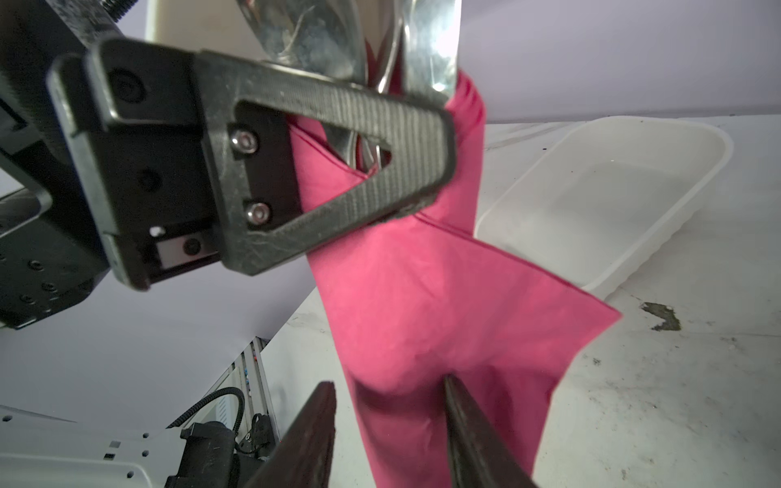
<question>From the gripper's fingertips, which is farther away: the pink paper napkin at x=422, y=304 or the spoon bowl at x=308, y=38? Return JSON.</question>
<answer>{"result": "spoon bowl"}</answer>
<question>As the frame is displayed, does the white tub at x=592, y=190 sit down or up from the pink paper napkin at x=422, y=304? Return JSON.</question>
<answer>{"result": "up"}</answer>
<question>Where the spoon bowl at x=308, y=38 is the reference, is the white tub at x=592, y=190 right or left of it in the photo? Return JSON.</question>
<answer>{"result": "right"}</answer>
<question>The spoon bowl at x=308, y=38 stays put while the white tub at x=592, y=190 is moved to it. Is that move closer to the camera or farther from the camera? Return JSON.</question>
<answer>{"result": "closer"}</answer>
